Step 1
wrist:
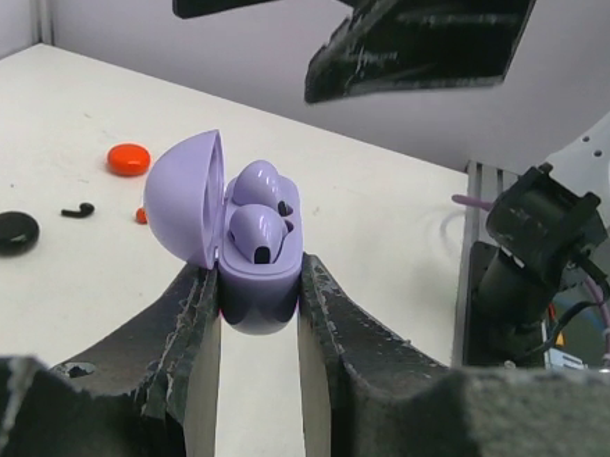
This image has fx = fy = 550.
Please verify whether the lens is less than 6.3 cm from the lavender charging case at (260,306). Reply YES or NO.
NO.
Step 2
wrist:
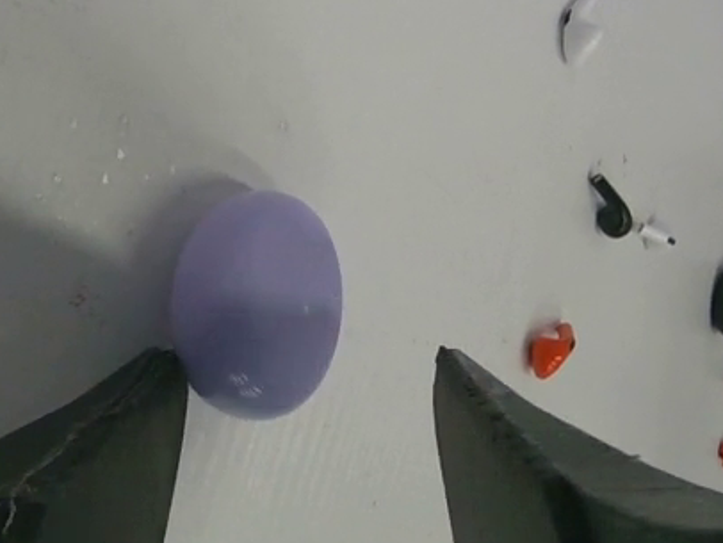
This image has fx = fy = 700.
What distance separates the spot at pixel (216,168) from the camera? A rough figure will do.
15 cm.
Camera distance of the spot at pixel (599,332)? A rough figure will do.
33 cm.
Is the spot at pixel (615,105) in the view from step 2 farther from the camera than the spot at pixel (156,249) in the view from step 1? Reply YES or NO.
NO.
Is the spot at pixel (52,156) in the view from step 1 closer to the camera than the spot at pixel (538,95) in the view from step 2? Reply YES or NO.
NO.
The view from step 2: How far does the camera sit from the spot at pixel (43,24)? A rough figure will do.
12 cm.
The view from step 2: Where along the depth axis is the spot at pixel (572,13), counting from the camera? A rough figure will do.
27 cm.
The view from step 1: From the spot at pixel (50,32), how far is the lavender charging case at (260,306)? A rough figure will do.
93 cm.
